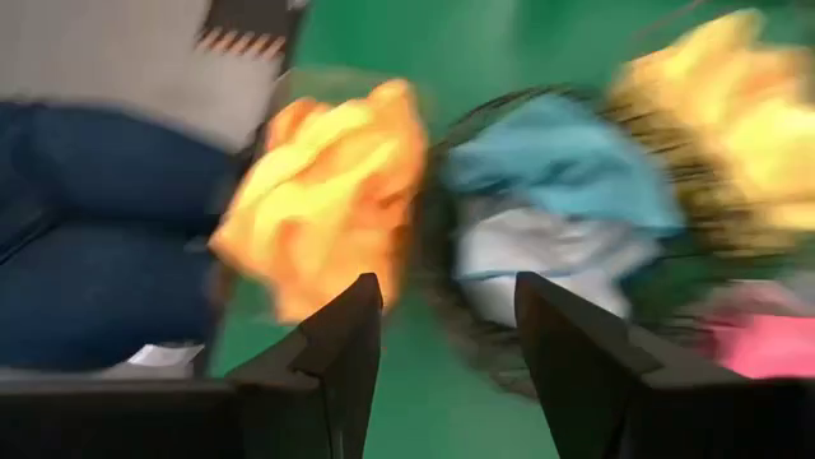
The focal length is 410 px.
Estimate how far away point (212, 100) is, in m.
1.43
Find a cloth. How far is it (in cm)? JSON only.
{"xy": [312, 230], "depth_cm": 33.0}
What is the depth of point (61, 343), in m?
0.52
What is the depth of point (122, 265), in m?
0.53
